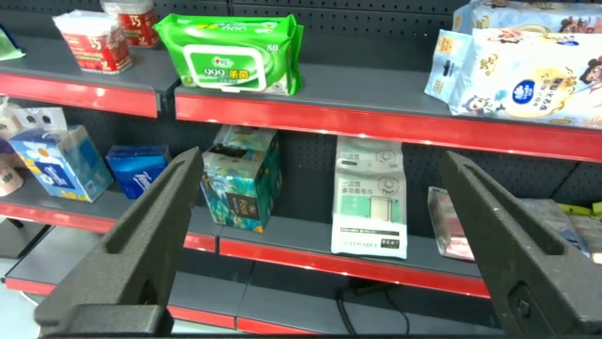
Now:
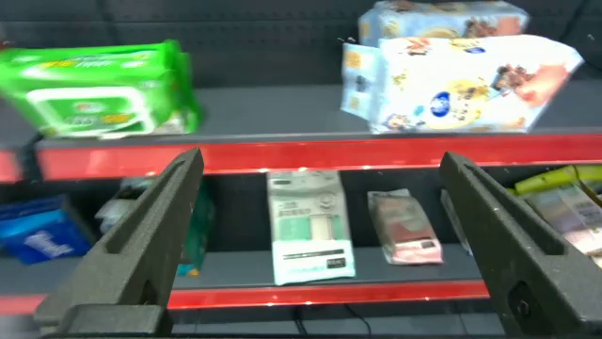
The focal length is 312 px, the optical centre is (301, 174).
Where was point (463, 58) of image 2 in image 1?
[554, 49]
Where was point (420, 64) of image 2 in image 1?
[510, 51]
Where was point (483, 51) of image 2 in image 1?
[577, 44]
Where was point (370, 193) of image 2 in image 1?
[431, 188]
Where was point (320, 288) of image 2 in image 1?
[372, 264]
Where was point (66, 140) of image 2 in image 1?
[197, 89]
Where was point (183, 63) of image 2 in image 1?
[299, 35]
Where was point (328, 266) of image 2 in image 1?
[382, 244]
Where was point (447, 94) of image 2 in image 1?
[532, 82]
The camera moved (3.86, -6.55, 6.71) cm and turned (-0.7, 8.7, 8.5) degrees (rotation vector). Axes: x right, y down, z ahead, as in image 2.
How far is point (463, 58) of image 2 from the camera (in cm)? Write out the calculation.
Same point in image 1: (554, 49)
Lens distortion: small
Without the rotation = (554, 49) rotated by (0.7, -8.7, -8.5) degrees = (466, 27)
Parallax in y = 27 − 58 = -31 px
Pixels from centre = 27 − 174 = -147 px
Depth = (focal length × move down − pixels from centre × move ahead) / parallax = (312 × (-6.55) − (-147) × 6.71) / (-31) = (-2043.6 − (-986.37)) / (-31) = -1057.23 / (-31) = 34.1 cm
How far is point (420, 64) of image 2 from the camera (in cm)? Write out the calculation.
Same point in image 1: (510, 51)
Lens distortion: small
Without the rotation = (510, 51) rotated by (0.7, -8.7, -8.5) degrees = (430, 32)
Parallax in y = 32 − 64 = -32 px
Pixels from centre = 32 − 174 = -142 px
Depth = (focal length × move down − pixels from centre × move ahead) / parallax = (312 × (-6.55) − (-142) × 6.71) / (-32) = (-2043.6 − (-952.82)) / (-32) = -1090.78 / (-32) = 34.1 cm
